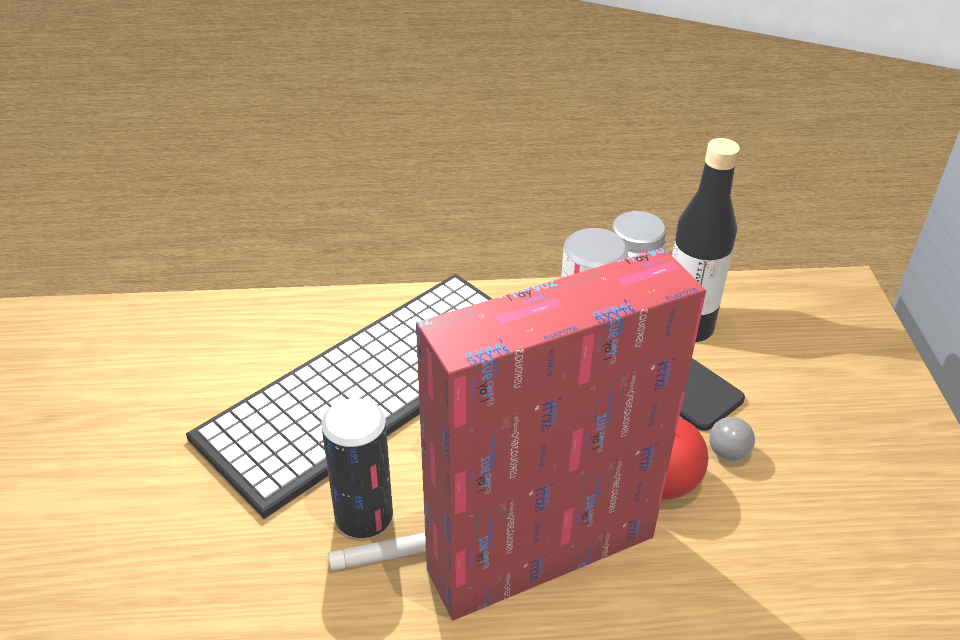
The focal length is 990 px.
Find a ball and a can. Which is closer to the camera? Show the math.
Ball: pixel (732, 439), depth ≈ 93.3 cm
Can: pixel (358, 467), depth ≈ 82.0 cm
Depths: 82.0 < 93.3
Answer: can
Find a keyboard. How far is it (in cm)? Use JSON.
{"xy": [292, 407], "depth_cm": 98.9}
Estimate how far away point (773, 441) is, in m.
0.98
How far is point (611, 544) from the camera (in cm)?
86.7
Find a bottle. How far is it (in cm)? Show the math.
Pixel: (710, 230)
Opposite edges: (676, 232), (733, 245)
Apparent size = sqrt((733 - 676)^2 + (245 - 232)^2) = 58 px
True size ≈ 5.8 cm
Distance from the camera = focal length * true size / apparent size = 990 * 5.8 / 58 = 99.0 cm
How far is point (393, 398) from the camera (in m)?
0.99
